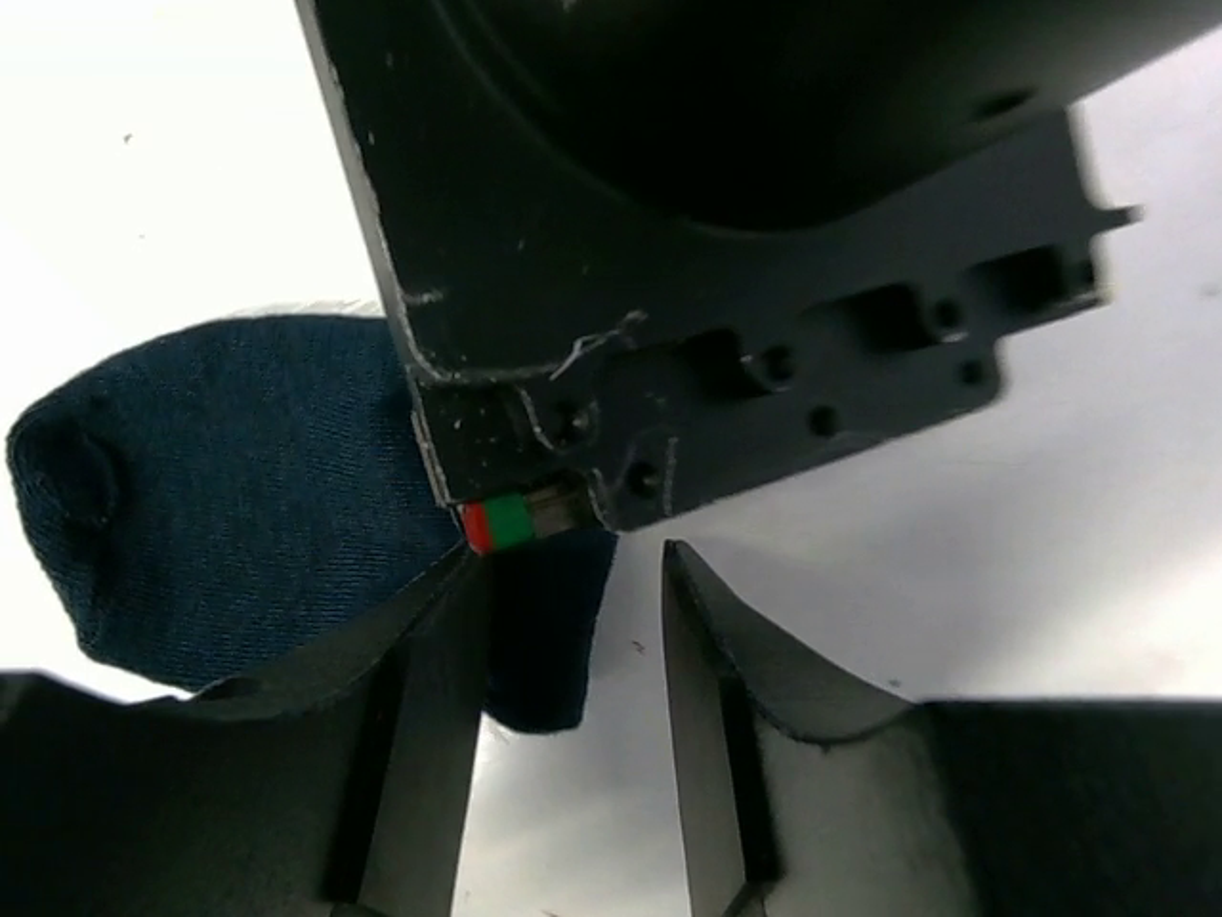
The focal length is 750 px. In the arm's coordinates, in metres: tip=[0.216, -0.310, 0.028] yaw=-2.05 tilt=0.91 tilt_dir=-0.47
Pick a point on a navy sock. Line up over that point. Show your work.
Navy sock: pixel (222, 486)
Where the gripper would land: (582, 544)
Gap right in the picture ~ -0.078 m
Gap up in the picture ~ 0.012 m
Picture right, in the arm's axes = (cos(yaw), sin(yaw)) = (cos(-2.05), sin(-2.05)) = (-0.461, -0.887)
Picture up, in the arm's axes = (-sin(yaw), cos(yaw)) = (0.887, -0.461)
Move = gap right * picture right + gap up * picture up = -0.078 * (-0.461, -0.887) + 0.012 * (0.887, -0.461) = (0.047, 0.064) m
Goal = tip + move = (0.216, -0.310) + (0.047, 0.064) = (0.263, -0.246) m
Distance to move = sqrt(0.047**2 + 0.064**2) = 0.079 m
Lined up before the move (within 0.02 m)? 0.079 >= 0.02, so no
